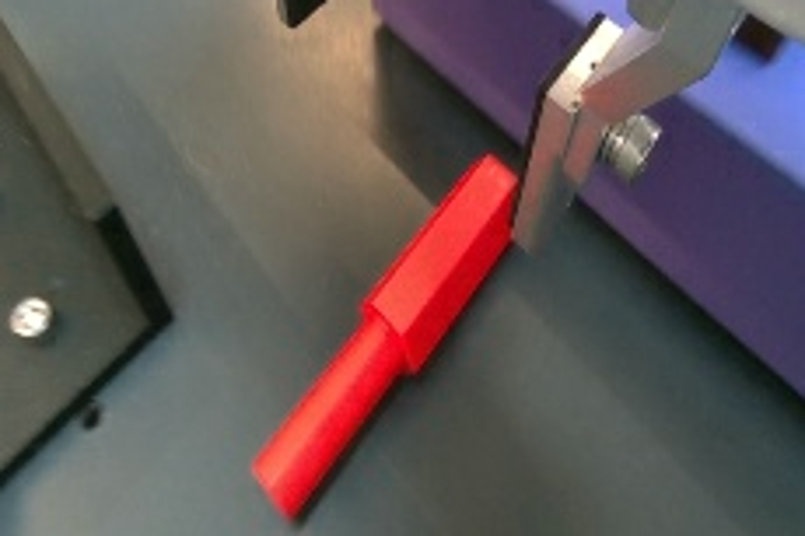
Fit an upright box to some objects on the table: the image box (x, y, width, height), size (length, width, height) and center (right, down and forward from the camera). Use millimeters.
1. red plastic peg: [252, 158, 266, 360]; [98, 19, 21]; [0, 9, 162] mm

